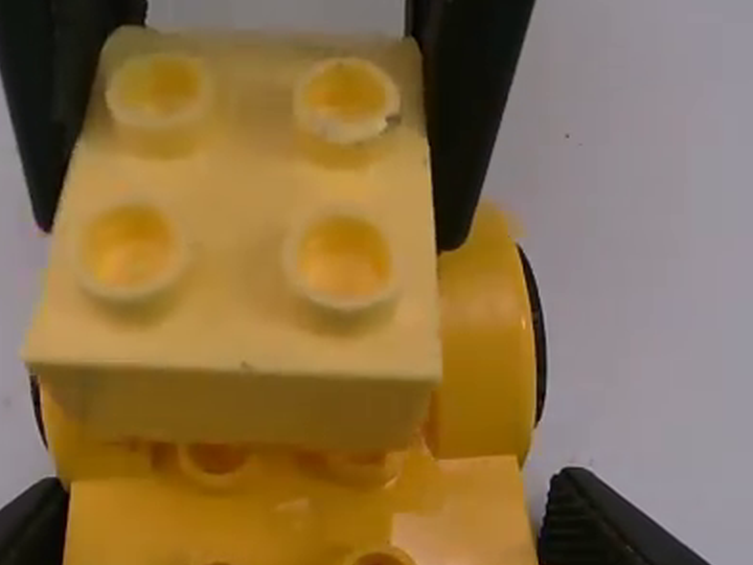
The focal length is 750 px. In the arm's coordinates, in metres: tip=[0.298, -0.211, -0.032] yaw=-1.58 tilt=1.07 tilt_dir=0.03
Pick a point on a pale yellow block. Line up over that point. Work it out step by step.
Pale yellow block: pixel (236, 257)
Spot straight below the gripper: (313, 516)
Error right in the picture ≈ -0.003 m
Error up in the picture ≈ 0.010 m
Picture right, in the arm's axes = (cos(yaw), sin(yaw)) = (cos(-1.58), sin(-1.58)) = (-0.009, -1.000)
Picture up, in the arm's axes = (-sin(yaw), cos(yaw)) = (1.000, -0.009)
Move = error right × picture right + error up × picture up = -0.003 × (-0.009, -1.000) + 0.010 × (1.000, -0.009) = (0.010, 0.003) m
New position = tip + move = (0.298, -0.211) + (0.010, 0.003) = (0.308, -0.208) m
Length of the move = √(0.010² + 0.003²) = 0.010 m
Lined up already (within 0.02 m)? 0.010 < 0.02, so yes
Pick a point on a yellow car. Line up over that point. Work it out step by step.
Yellow car: pixel (485, 351)
Spot straight below the gripper: (313, 516)
Error right in the picture ≈ 0.021 m
Error up in the picture ≈ 0.012 m
Picture right, in the arm's axes = (cos(yaw), sin(yaw)) = (cos(-1.58), sin(-1.58)) = (-0.009, -1.000)
Picture up, in the arm's axes = (-sin(yaw), cos(yaw)) = (1.000, -0.009)
Move = error right × picture right + error up × picture up = 0.021 × (-0.009, -1.000) + 0.012 × (1.000, -0.009) = (0.012, -0.021) m
New position = tip + move = (0.298, -0.211) + (0.012, -0.021) = (0.310, -0.232) m
Length of the move = √(0.012² + (-0.021)²) = 0.024 m
Lined up already (within 0.02 m)? 0.024 ≥ 0.02, so no
